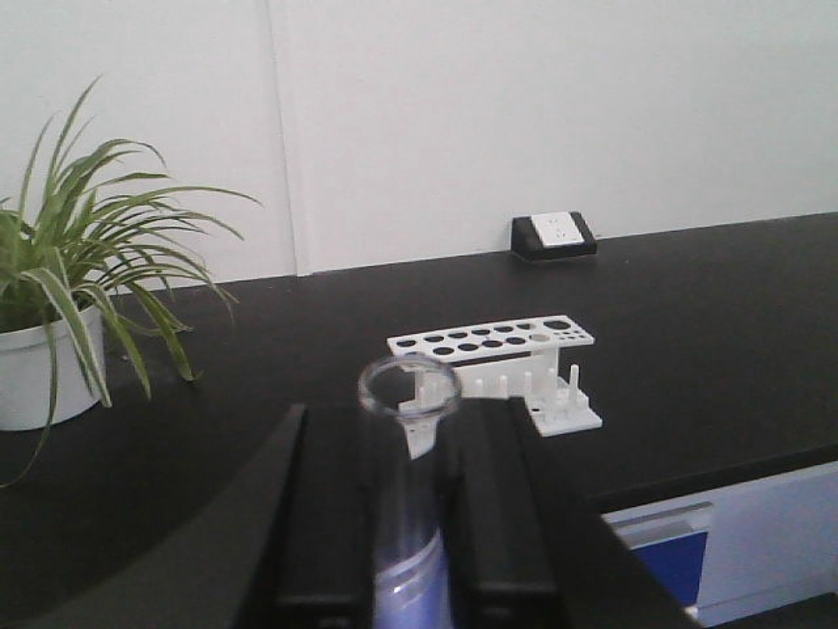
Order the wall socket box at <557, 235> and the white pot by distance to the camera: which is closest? the white pot
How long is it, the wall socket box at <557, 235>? around 156 mm
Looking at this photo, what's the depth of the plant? around 743 mm
